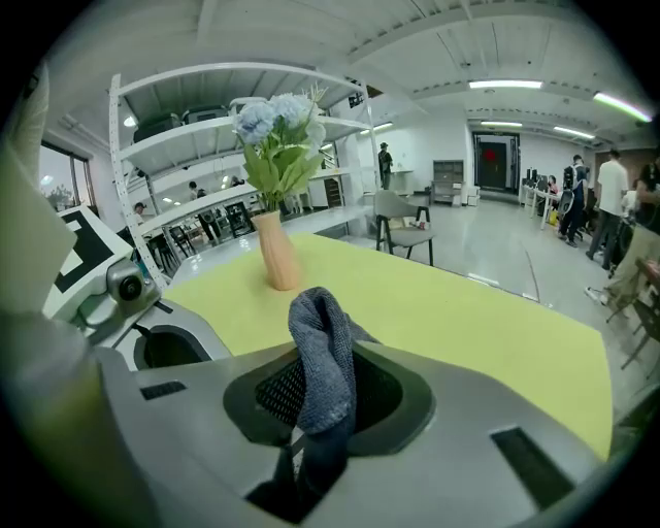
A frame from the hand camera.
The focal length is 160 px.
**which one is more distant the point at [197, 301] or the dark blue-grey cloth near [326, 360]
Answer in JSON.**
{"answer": "point at [197, 301]"}

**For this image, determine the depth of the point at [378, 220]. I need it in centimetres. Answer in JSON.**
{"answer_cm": 117.9}

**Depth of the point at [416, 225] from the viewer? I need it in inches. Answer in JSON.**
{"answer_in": 51.6}

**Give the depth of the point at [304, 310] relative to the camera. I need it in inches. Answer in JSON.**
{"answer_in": 3.8}

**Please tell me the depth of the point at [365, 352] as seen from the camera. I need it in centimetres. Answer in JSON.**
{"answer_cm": 7.4}

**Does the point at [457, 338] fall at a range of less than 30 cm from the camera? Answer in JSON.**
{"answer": true}

